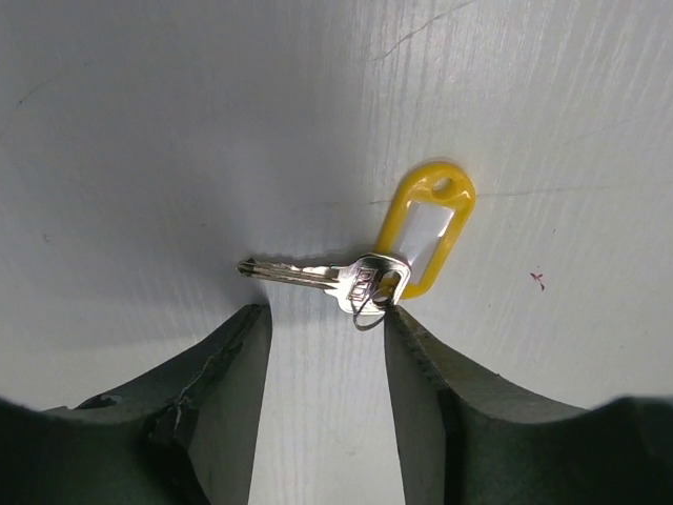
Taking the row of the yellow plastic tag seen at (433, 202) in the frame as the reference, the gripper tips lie below it.
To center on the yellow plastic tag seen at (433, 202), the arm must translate right.
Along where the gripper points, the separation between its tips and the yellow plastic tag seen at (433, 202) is 1.6cm.
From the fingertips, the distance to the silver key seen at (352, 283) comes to 1.3cm.
